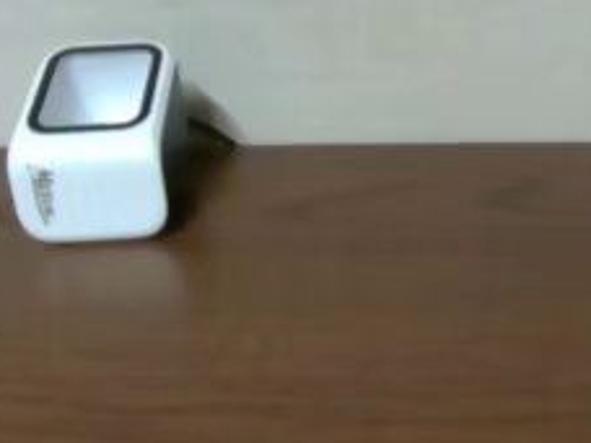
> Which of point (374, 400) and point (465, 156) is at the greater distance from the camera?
It's point (465, 156).
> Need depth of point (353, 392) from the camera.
38 cm, roughly.
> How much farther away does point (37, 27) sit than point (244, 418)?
26 cm behind.
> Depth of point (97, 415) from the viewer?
39 cm.
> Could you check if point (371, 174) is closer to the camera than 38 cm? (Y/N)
N
